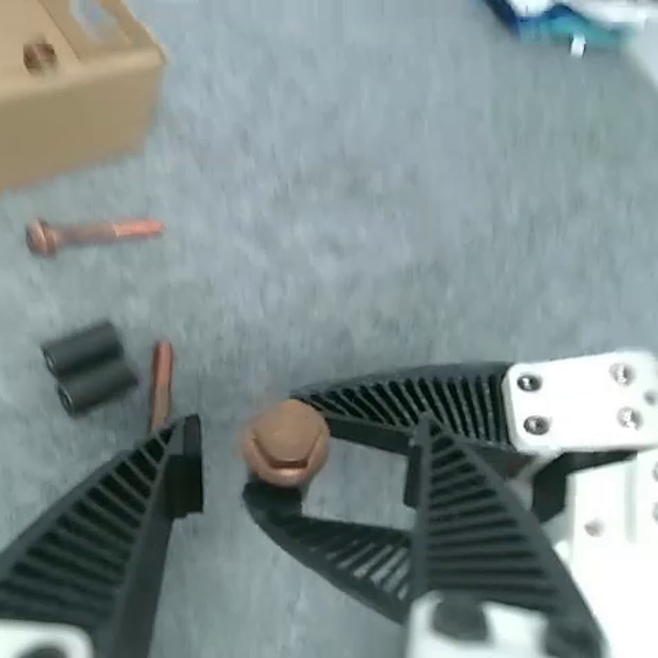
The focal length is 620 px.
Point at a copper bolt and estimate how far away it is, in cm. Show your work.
Location: (45, 239)
Edge pixels: (26, 236), (134, 238)
Apparent size = √((134 − 26)² + (238 − 236)²) = 108 px
Real size ≈ 5.9 cm
Depth = focal length × real size ÷ apparent size = 620 × 5.9 ÷ 108 = 33.9 cm
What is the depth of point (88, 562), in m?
0.08
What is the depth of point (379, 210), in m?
0.42
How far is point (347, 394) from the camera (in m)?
0.16
